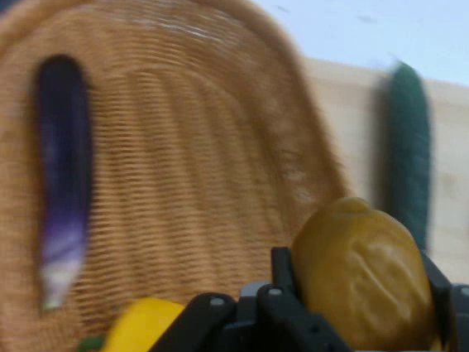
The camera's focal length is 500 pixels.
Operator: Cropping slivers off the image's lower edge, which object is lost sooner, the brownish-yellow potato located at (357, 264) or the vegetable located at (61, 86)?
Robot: The brownish-yellow potato
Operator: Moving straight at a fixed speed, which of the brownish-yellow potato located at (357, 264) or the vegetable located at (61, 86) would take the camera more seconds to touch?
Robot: The vegetable
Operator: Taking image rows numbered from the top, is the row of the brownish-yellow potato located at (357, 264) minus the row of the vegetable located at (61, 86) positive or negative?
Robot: Positive
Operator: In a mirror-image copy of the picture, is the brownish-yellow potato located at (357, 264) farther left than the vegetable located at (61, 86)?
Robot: Yes
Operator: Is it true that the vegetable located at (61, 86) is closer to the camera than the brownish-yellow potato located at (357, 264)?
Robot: No
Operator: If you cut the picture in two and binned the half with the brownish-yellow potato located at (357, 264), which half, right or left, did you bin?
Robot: Right
